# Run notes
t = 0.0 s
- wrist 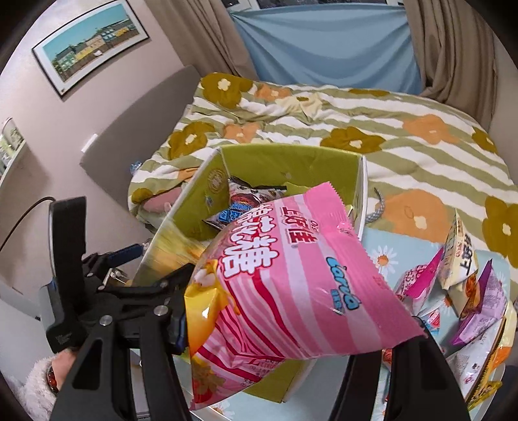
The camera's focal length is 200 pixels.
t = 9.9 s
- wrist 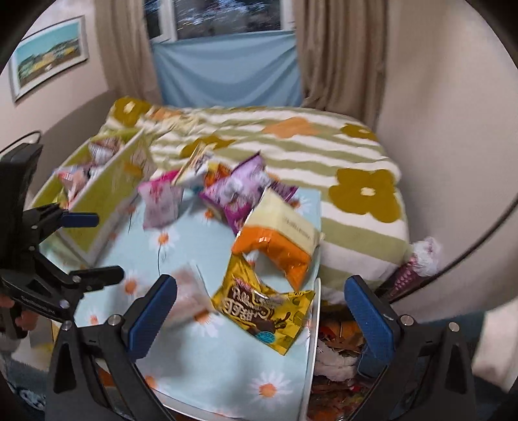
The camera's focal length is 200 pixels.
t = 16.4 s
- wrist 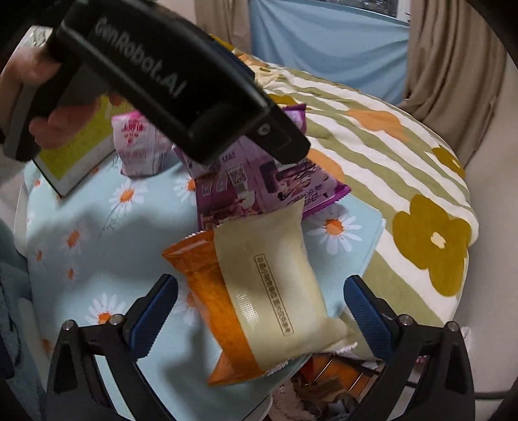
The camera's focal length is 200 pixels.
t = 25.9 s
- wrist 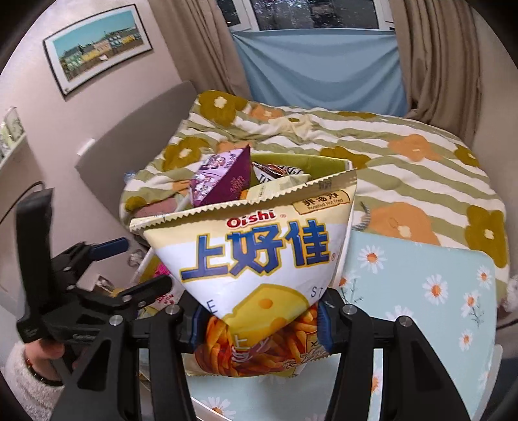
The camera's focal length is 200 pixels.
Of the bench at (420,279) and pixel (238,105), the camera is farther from pixel (238,105).
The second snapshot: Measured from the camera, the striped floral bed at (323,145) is 83 cm away.
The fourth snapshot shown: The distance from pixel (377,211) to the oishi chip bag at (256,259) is 61 cm.
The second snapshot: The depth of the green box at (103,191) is 29 cm.
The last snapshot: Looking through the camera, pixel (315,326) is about 8 cm away.
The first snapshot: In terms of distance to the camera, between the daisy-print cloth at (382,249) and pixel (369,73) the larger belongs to pixel (369,73).
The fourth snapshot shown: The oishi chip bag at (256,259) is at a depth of 8 cm.
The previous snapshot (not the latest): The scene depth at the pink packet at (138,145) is 19 cm.
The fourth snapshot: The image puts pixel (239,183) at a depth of 30 cm.
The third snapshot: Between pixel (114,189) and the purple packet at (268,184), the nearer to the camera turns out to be the purple packet at (268,184).
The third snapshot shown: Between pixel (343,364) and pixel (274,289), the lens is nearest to pixel (274,289).
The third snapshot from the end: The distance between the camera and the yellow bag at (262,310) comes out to 21 cm.
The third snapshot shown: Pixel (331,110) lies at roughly 68 cm from the camera.
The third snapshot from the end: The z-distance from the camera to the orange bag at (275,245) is 22 cm.
